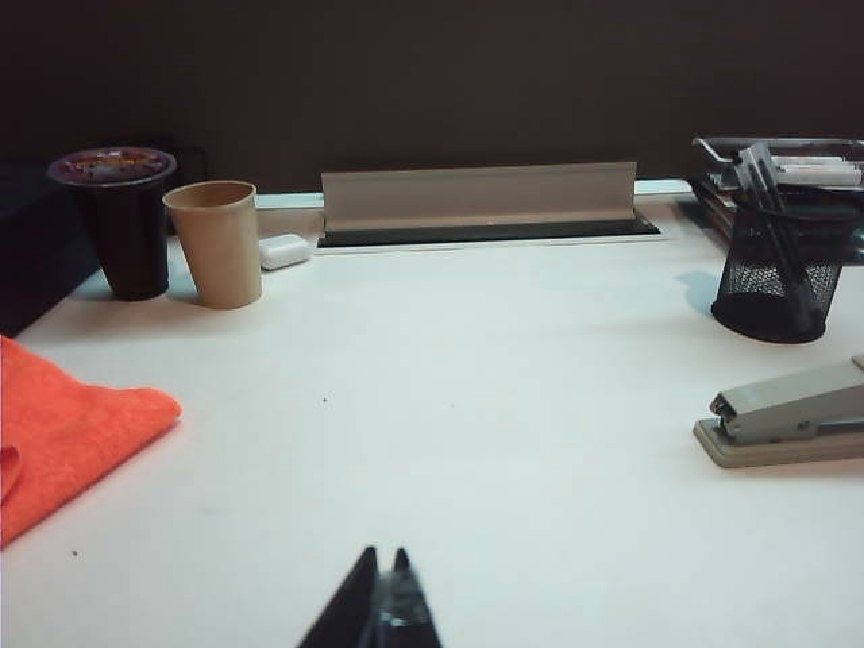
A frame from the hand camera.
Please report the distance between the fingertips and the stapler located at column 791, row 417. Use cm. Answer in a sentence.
The stapler located at column 791, row 417 lies roughly 32.5 cm from the fingertips.

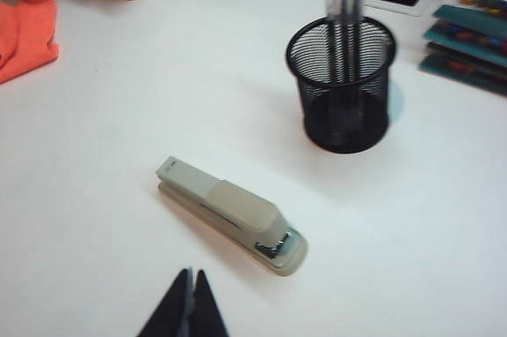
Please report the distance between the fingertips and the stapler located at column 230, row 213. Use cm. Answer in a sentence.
The stapler located at column 230, row 213 lies roughly 22.5 cm from the fingertips.

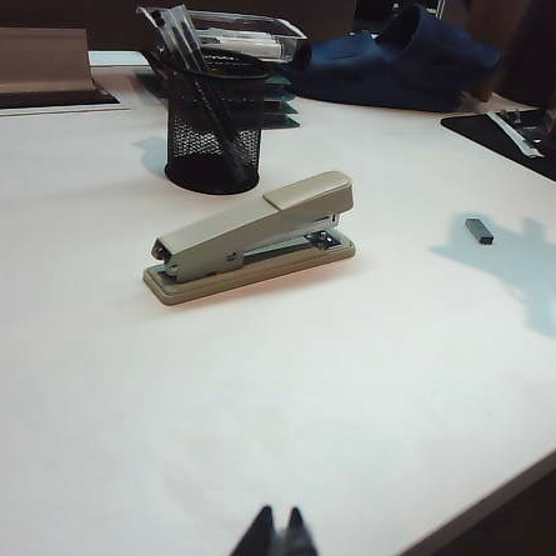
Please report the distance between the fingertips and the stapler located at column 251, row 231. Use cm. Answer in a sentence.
The stapler located at column 251, row 231 lies roughly 29.5 cm from the fingertips.

